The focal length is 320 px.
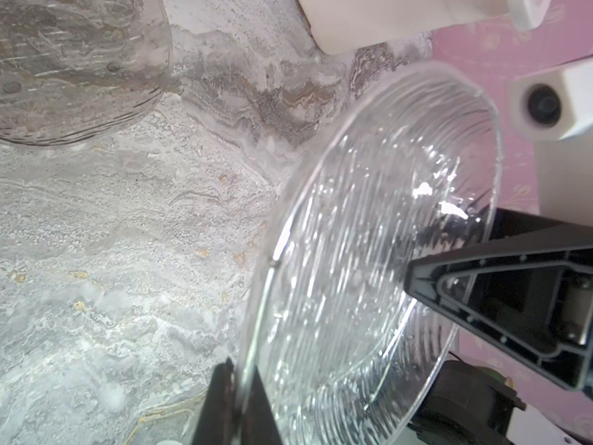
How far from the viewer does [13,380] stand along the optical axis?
0.18 m

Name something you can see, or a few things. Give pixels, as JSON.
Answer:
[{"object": "smoky glass plate", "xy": [15, 26]}]

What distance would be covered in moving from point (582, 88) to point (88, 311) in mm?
296

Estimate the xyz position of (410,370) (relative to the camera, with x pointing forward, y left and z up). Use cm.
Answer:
(21.0, -6.3, -7.9)

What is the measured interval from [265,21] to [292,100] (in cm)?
7.5

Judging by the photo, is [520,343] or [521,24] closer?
[520,343]

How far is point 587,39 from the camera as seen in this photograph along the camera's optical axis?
51.2cm

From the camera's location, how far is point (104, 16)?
189mm

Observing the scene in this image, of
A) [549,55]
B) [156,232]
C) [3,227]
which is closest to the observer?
[3,227]

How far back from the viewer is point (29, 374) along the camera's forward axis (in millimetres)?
184

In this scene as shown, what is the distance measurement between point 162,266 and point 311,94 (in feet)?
0.76

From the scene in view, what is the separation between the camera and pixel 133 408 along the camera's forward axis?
0.785 ft

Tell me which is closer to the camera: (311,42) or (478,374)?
(311,42)

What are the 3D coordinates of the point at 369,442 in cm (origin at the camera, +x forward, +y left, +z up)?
(18.4, -3.4, -10.4)

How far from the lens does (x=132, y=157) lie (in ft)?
0.71

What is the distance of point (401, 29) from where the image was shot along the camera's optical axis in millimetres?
296

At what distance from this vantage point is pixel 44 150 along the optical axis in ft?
0.57

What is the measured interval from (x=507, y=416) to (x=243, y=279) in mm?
307
